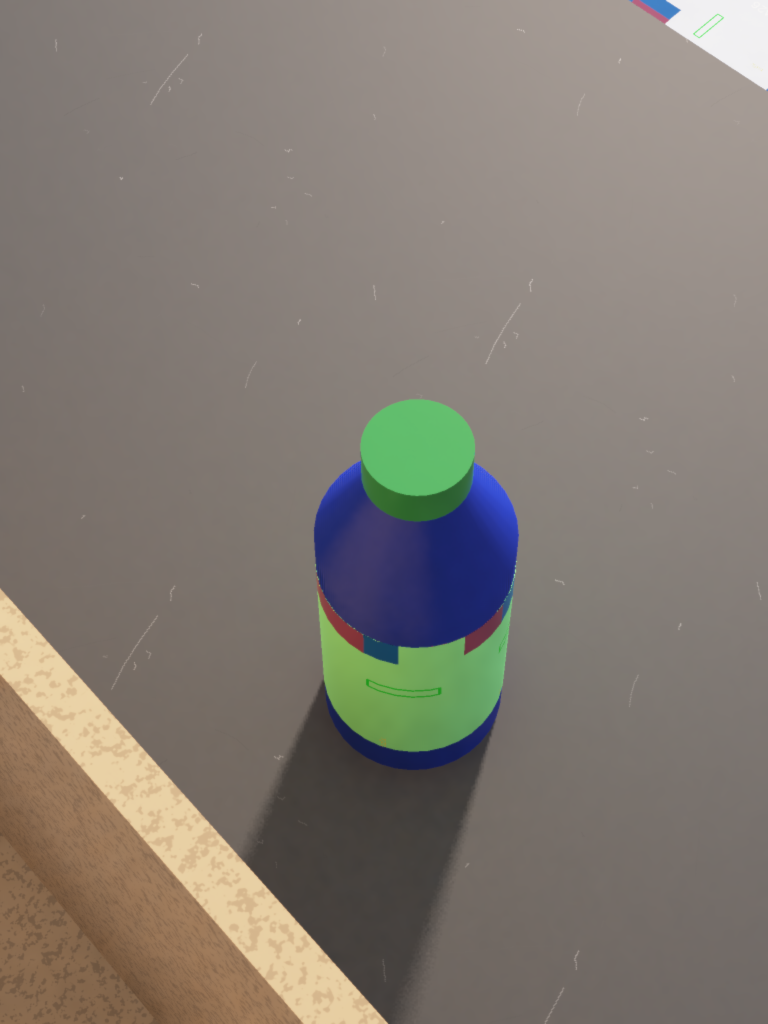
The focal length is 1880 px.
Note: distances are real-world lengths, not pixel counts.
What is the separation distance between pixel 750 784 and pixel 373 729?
123 millimetres

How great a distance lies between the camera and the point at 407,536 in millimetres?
500

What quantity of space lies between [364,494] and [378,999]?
0.532 ft

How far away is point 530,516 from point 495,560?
13.5 centimetres

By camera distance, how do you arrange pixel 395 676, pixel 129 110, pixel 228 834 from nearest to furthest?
pixel 395 676 < pixel 228 834 < pixel 129 110

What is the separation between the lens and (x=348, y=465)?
66.1cm

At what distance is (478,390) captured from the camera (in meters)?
0.677

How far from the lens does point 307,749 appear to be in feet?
1.986

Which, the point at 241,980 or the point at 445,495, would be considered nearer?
the point at 241,980

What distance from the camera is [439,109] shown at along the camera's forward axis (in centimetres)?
74.6

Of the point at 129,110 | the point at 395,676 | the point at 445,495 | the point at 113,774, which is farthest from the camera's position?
the point at 129,110

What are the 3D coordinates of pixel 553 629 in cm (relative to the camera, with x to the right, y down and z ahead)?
(5.7, 3.9, 62.7)

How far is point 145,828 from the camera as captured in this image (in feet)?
1.178

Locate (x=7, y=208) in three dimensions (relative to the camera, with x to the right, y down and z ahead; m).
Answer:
(-0.145, -0.117, 0.721)

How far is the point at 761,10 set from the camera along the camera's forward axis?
1.832m

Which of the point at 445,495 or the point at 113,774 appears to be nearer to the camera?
the point at 113,774

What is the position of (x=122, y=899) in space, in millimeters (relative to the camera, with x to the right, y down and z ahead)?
(-62, 91, 442)

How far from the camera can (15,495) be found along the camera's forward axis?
2.149ft

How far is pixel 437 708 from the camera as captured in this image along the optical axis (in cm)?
56.3

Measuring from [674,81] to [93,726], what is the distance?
0.472 meters

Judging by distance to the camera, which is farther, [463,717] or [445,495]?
[463,717]

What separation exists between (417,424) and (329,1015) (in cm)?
19.2
